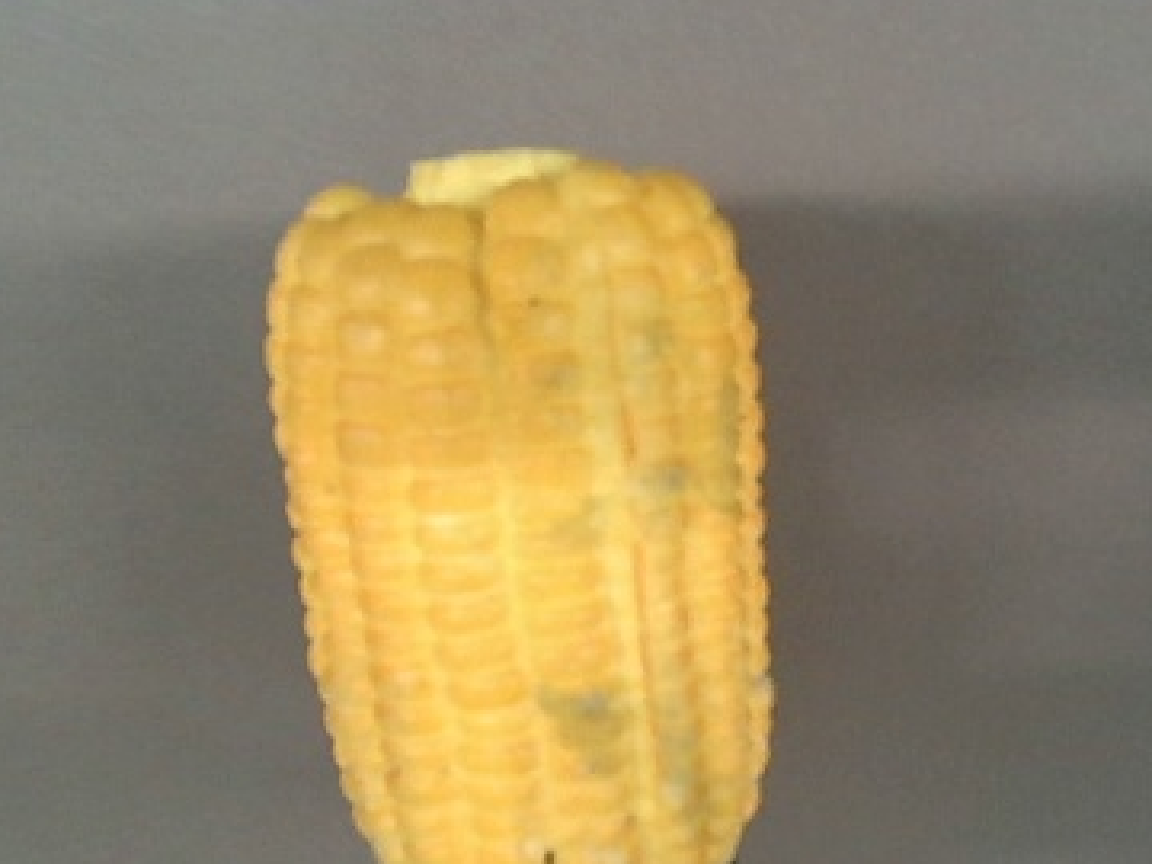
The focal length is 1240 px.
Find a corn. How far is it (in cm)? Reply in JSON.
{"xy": [513, 372], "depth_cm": 11.1}
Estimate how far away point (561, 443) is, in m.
0.112
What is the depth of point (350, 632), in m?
0.121
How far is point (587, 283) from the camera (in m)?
0.111
